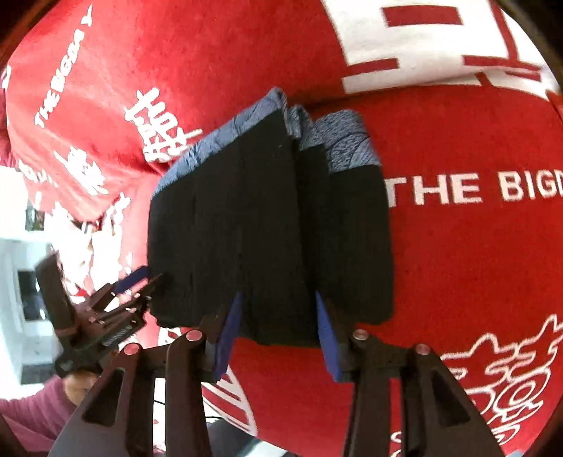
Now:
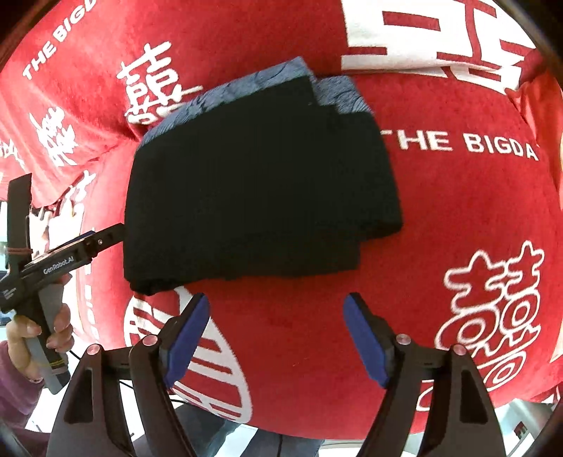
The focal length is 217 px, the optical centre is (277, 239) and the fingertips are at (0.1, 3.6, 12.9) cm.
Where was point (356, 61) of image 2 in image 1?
[362, 82]
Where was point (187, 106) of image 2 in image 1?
[187, 156]
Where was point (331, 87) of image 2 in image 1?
[326, 132]
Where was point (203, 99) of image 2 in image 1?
[199, 149]
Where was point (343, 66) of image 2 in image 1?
[348, 90]
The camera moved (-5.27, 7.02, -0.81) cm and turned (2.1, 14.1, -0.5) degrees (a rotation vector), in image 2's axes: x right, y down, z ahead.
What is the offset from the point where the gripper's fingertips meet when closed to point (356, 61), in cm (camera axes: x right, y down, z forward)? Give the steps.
Same point in image 1: (362, 82)
Lens distortion: too large to triangulate
Depth by eye ≈ 17.8 cm
Right of the camera ≈ 9.2 cm
Down from the camera ≈ -20.9 cm
Offset = (right, down, depth) - fingertips = (9.2, -20.9, 17.8) - (0.1, 3.6, 12.9) = (9.1, -24.5, 4.9) cm
Would closing now pinch that exact spot? no
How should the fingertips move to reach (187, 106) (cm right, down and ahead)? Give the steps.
Same point in image 1: (187, 156)
Lens distortion: too large to triangulate
Depth by eye ≈ 19.3 cm
Right of the camera ≈ -10.1 cm
Down from the camera ≈ -14.7 cm
Offset = (right, down, depth) - fingertips = (-10.1, -14.7, 19.3) - (0.1, 3.6, 12.9) = (-10.2, -18.3, 6.4) cm
Would closing now pinch that exact spot? no
